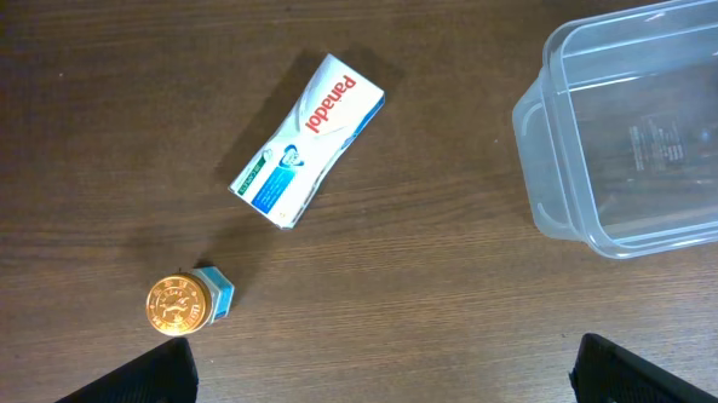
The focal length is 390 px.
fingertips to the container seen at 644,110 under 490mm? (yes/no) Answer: yes
